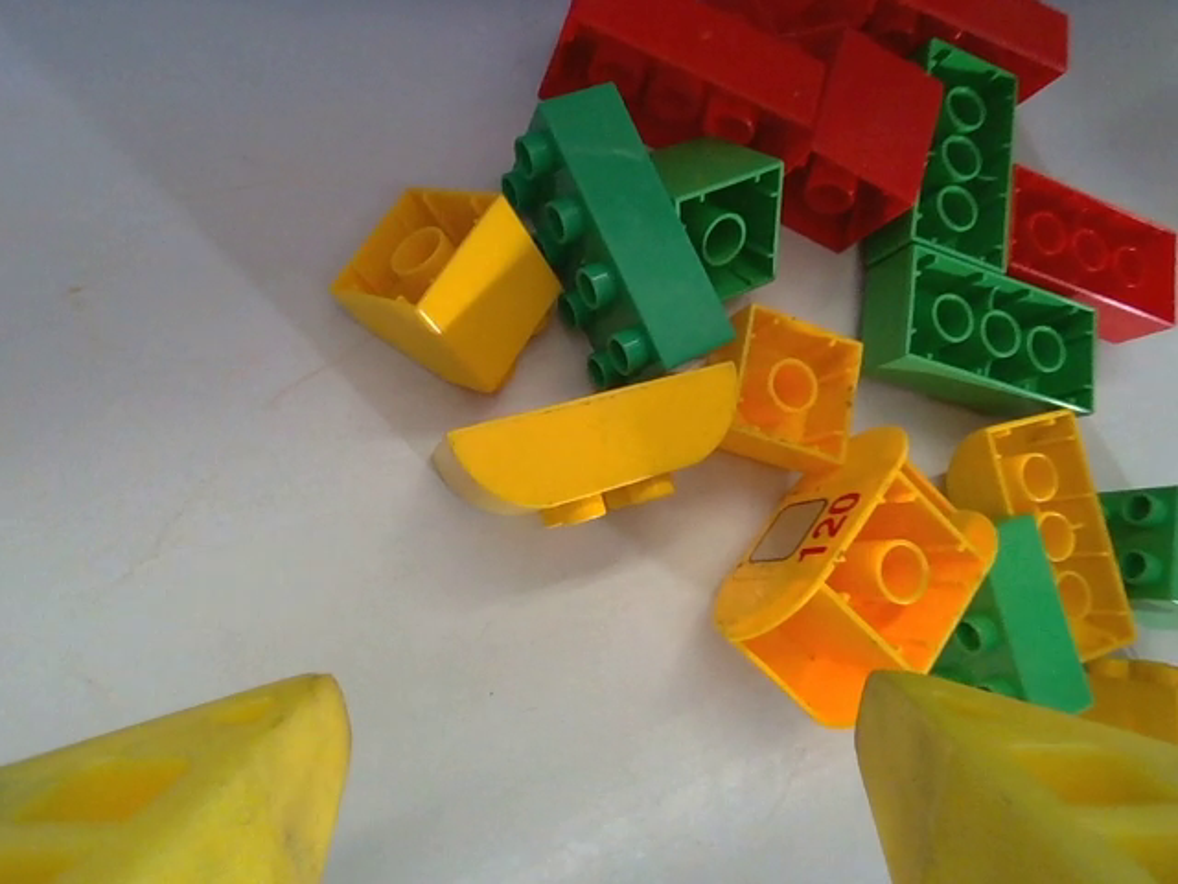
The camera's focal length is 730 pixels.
- the long green studded brick near (x=586, y=188) grip opening: 3.0 centimetres
- the red lego near (x=1077, y=247)/the long green studded brick near (x=586, y=188) farther from lens: the red lego
- object length the long green studded brick near (x=586, y=188): 6.3 centimetres
